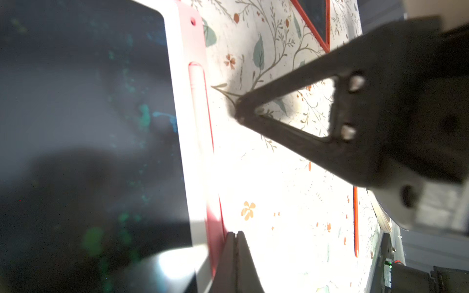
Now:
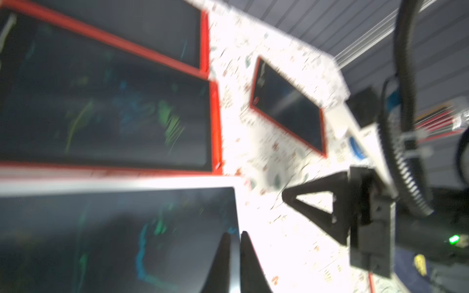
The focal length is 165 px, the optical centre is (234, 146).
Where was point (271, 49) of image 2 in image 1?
out of view
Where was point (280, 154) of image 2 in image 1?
[268, 10]
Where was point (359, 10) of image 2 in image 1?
out of view
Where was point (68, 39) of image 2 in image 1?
out of view
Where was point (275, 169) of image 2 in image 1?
[258, 28]
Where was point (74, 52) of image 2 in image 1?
out of view
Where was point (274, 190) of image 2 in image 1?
[252, 65]
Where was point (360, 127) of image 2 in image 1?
out of view
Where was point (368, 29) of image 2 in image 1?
out of view
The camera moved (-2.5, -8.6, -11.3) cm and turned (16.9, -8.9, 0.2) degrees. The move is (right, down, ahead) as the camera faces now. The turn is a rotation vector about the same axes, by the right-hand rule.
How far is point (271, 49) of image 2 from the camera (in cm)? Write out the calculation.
In image 1: out of view, so can't triangulate
Estimated depth: about 39.1 cm
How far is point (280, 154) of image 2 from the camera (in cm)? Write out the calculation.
In image 1: (268, 10)
Lens distortion: small, but non-square pixels can throw off triangulation
Estimated depth: about 29.1 cm
